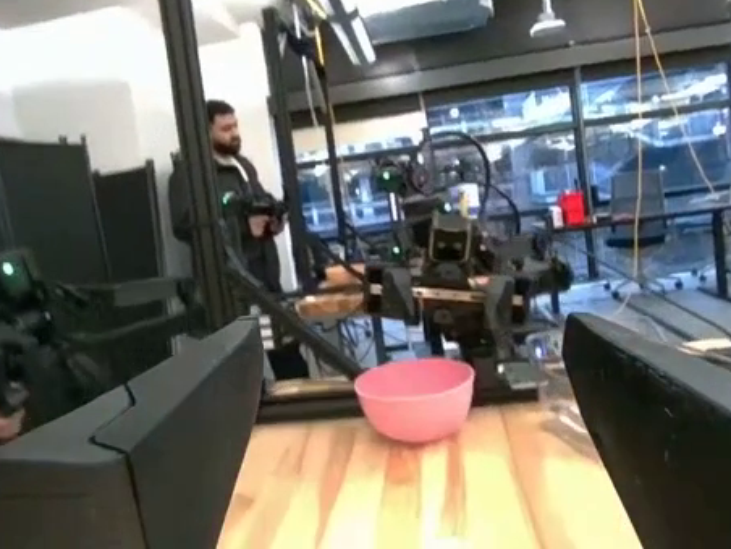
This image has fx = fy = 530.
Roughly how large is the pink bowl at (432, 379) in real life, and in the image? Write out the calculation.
Real size ≈ 13.2 cm
Edge pixels: (359, 400), (471, 400)
Apparent size = 471 − 359 = 112 px
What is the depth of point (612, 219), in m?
4.412
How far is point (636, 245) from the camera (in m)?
4.468
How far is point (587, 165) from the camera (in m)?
4.453
